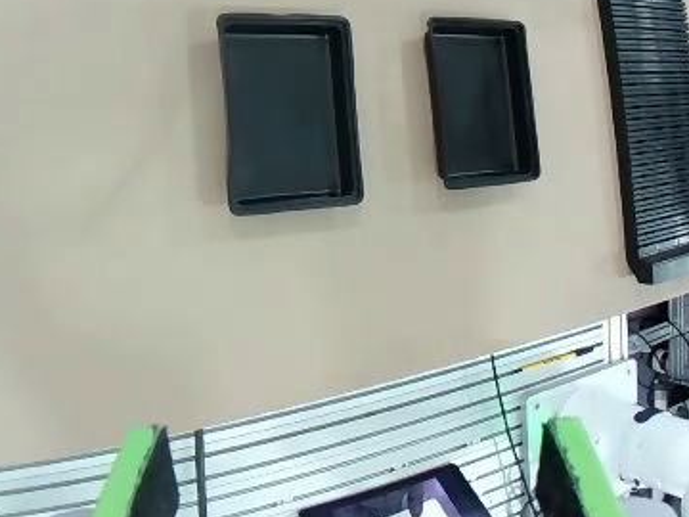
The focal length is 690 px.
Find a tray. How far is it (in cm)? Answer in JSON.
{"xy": [286, 64], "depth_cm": 67.9}
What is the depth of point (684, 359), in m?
2.11
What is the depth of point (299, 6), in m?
0.68
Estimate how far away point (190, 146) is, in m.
0.64
